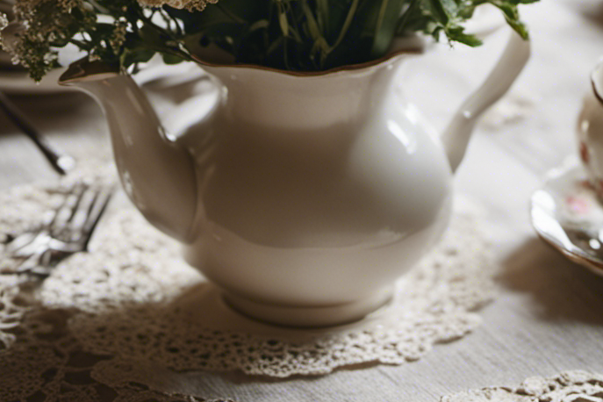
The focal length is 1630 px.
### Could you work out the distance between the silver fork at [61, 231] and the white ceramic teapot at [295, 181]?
The white ceramic teapot at [295, 181] lies at a distance from the silver fork at [61, 231] of about 15.2cm.

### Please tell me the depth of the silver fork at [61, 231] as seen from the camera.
The picture puts the silver fork at [61, 231] at a depth of 84.3cm.

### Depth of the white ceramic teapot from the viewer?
The white ceramic teapot sits 76.0cm from the camera.

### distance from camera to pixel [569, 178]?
From the lens, pixel [569, 178] is about 87.9cm away.

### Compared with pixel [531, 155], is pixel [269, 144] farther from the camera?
no

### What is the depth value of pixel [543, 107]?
The distance between the lens and pixel [543, 107] is 96.5cm.

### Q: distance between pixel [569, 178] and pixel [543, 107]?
The real-world distance between pixel [569, 178] and pixel [543, 107] is approximately 9.1cm.

